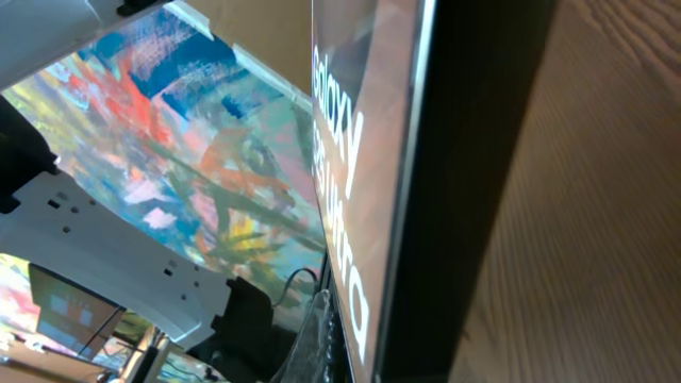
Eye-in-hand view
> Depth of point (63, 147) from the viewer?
1106mm
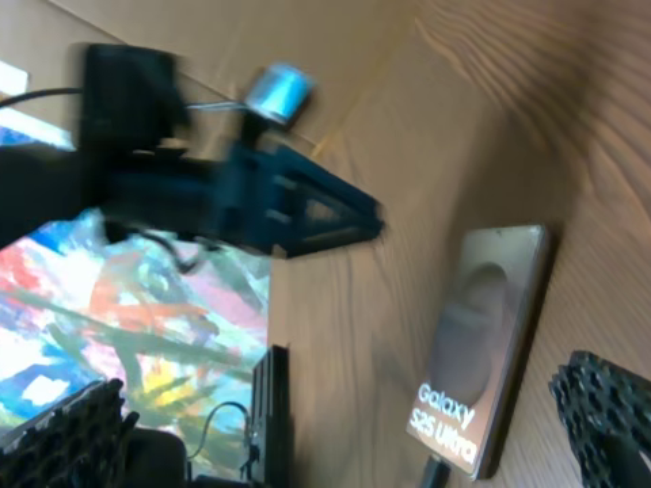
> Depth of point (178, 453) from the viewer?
392mm
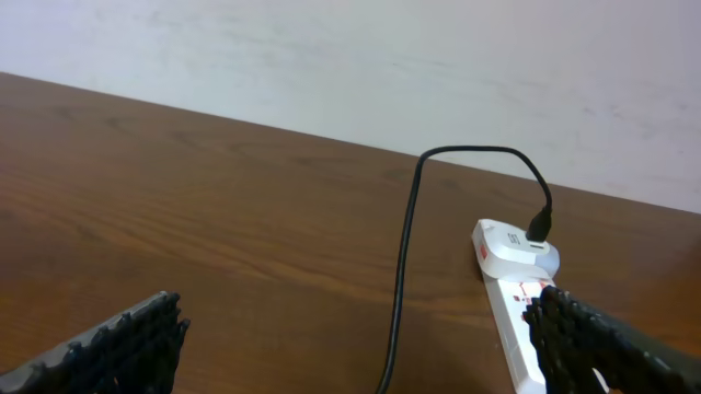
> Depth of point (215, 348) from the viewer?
260mm
